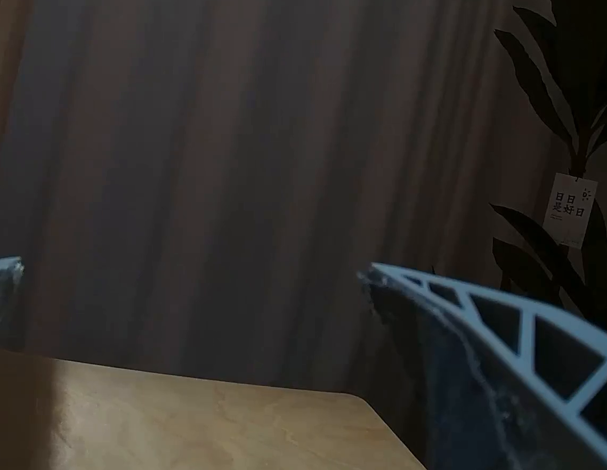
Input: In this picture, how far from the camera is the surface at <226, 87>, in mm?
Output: Approx. 1015 millimeters
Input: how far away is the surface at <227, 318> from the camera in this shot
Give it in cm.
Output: Approx. 113 centimeters
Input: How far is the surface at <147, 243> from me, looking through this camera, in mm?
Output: Approx. 1034 millimeters
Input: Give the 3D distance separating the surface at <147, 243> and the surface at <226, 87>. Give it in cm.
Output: Approx. 36 centimeters
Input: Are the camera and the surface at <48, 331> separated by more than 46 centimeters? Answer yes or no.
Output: Yes
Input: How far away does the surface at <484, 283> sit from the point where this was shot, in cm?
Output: Approx. 135 centimeters
